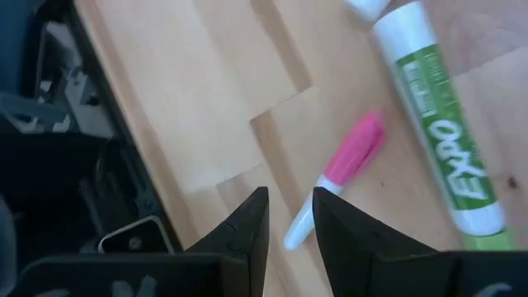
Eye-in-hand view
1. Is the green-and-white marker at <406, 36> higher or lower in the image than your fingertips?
Higher
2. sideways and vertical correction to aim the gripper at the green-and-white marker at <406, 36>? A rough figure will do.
4 cm right, 6 cm up
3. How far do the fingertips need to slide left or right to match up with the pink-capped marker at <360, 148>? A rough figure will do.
3 cm right
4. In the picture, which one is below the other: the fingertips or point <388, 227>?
Point <388, 227>
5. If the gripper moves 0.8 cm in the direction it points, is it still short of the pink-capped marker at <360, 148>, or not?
Yes
